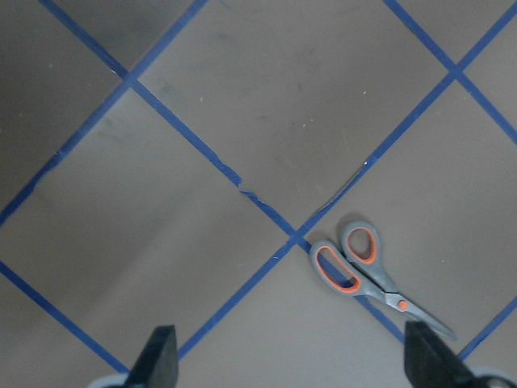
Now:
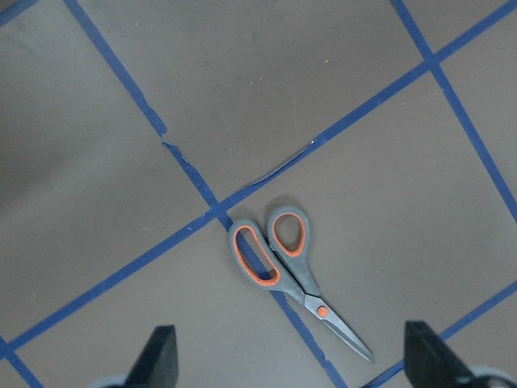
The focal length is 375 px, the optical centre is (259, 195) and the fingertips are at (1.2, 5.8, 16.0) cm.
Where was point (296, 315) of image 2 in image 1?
[380, 312]
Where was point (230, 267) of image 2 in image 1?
[316, 283]
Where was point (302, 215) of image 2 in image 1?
[369, 227]
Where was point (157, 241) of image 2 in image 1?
[251, 273]
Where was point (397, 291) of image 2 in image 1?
[464, 275]
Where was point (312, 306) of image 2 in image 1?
[392, 302]
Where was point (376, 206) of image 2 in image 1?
[432, 205]
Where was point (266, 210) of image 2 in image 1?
[338, 229]
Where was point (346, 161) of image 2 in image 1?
[398, 172]
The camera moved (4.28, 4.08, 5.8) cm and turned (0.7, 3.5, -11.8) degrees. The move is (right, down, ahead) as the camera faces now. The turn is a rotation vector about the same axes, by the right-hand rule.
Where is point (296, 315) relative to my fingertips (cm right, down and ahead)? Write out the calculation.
In image 1: (380, 312)
Lens distortion: small
Corrected for the turn = (380, 312) rotated by (-0.7, -3.5, 11.8) degrees = (329, 335)
Parallax in x = 329 - 296 = 33 px
Pixels from centre = 329 - 259 = 70 px
Depth = (focal length * move right - pixels from centre * move ahead) / parallax = (375 * 4.28 - 70 * 5.8) / 33 = (1605 - 406) / 33 = 1199 / 33 = 36.3 cm
Right of the camera = (x - centre x) * depth / focal length = (296 - 259) * 36.3 / 375 = 3.6 cm
Down from the camera = (y - centre y) * depth / focal length = (315 - 195) * 36.3 / 375 = 11.6 cm
Offset = (right, down, depth) - fingertips = (3.6, 11.6, 36.3) - (1.2, 5.8, 16.0) = (2.4, 5.8, 20.3) cm
Would closing now pinch that exact spot? no
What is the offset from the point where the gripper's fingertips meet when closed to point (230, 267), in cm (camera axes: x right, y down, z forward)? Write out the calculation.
In image 1: (316, 283)
Lens distortion: small
Corrected for the turn = (316, 283) rotated by (-0.7, -3.5, 11.8) degrees = (273, 295)
Parallax in x = 273 - 230 = 43 px
Pixels from centre = 273 - 259 = 14 px
Depth = (focal length * move right - pixels from centre * move ahead) / parallax = (375 * 4.28 - 14 * 5.8) / 43 = (1605 - 81.2) / 43 = 1523.8 / 43 = 35.4 cm
Right of the camera = (x - centre x) * depth / focal length = (230 - 259) * 35.4 / 375 = -2.7 cm
Down from the camera = (y - centre y) * depth / focal length = (267 - 195) * 35.4 / 375 = 6.8 cm
Offset = (right, down, depth) - fingertips = (-2.7, 6.8, 35.4) - (1.2, 5.8, 16.0) = (-3.9, 1.0, 19.4) cm
Would closing now pinch that exact spot? no
